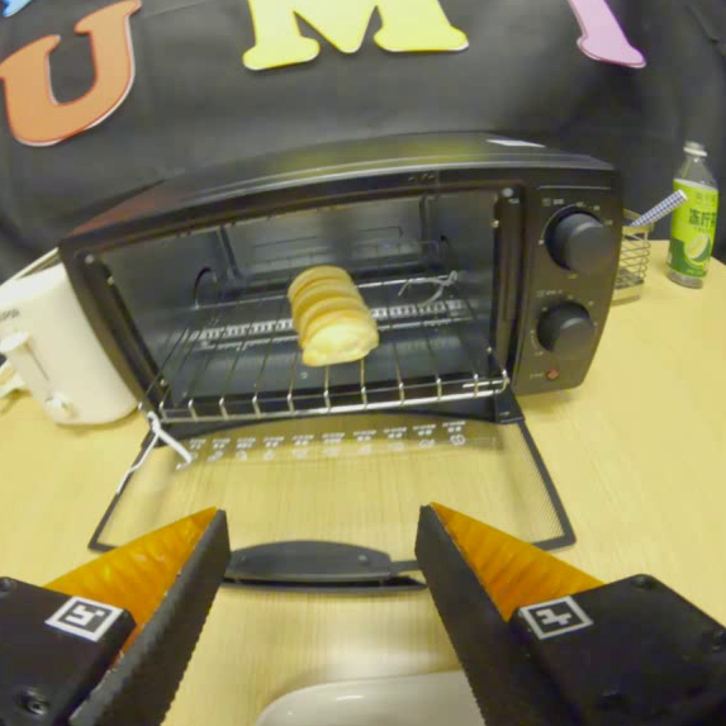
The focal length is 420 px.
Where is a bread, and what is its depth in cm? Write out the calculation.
Pixel: (331, 316)
Opposite edges: (293, 322), (368, 307)
Apparent size = √((368 − 293)² + (322 − 307)²) = 76 px
Real size ≈ 4.6 cm
Distance = focal length × real size / apparent size = 420 × 4.6 / 76 = 25.4 cm
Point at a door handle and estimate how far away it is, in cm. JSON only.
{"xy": [317, 561], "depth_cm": 16.1}
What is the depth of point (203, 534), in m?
0.124
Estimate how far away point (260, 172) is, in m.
0.224
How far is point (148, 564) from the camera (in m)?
0.099
